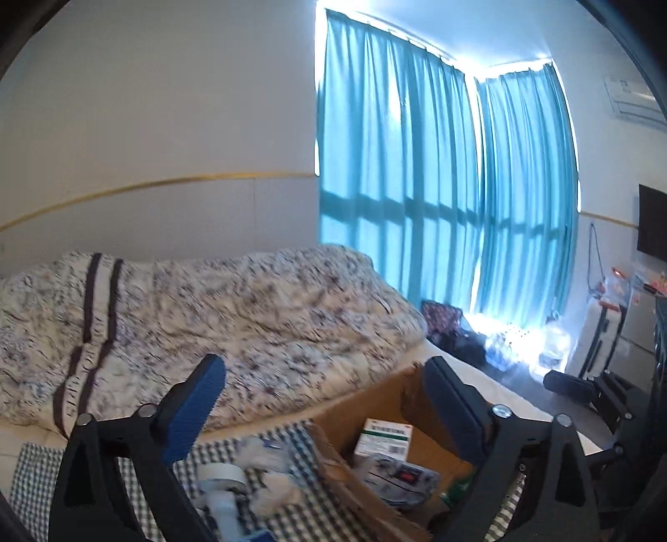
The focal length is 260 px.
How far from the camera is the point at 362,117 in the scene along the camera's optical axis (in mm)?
1273

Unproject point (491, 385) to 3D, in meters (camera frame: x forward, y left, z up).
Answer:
(0.508, -0.422, -0.250)

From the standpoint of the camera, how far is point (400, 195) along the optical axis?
1.53 meters

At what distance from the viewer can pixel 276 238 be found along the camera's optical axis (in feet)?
4.01

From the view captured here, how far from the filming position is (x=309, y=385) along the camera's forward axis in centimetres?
51.9

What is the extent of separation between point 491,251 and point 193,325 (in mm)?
2318

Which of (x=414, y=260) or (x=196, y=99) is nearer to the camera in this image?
(x=196, y=99)

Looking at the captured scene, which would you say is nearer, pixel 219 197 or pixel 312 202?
pixel 219 197

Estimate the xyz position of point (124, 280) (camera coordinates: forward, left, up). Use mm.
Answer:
(686, 677, 20)

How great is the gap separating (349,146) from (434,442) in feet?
4.69

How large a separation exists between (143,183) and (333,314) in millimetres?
1008

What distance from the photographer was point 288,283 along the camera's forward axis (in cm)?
75.7

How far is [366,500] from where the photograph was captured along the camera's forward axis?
0.677 feet

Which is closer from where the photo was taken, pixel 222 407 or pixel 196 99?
pixel 222 407

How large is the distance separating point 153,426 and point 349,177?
4.858ft

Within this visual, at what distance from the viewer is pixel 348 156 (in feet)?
4.35

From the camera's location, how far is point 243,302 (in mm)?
732
